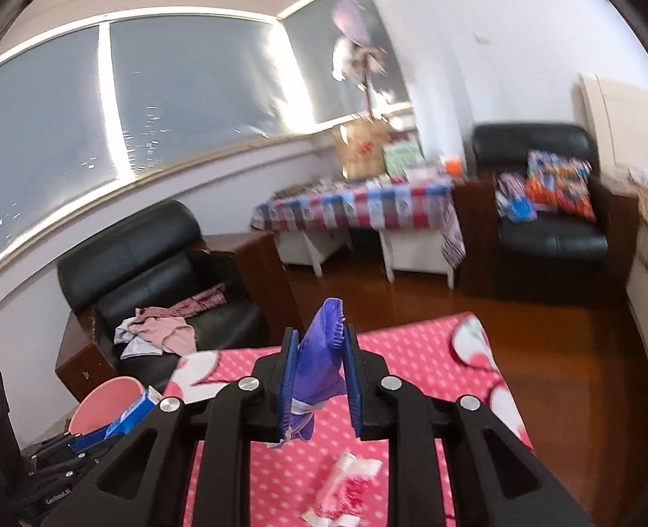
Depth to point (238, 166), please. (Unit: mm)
~1614 mm
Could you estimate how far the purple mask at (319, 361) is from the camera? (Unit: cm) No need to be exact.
~11 cm
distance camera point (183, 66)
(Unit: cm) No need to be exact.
~117 cm
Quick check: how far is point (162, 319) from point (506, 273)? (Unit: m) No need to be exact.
~1.41 m
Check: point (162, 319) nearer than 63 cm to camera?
No
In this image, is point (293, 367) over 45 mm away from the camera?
Yes
